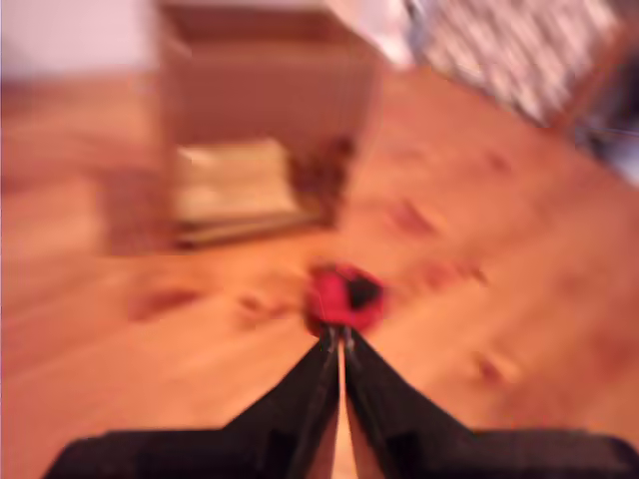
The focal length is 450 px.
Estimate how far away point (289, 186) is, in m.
0.393
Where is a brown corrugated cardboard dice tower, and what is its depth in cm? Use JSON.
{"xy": [263, 84], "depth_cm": 31.3}
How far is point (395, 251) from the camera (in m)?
0.438
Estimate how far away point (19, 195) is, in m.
0.426
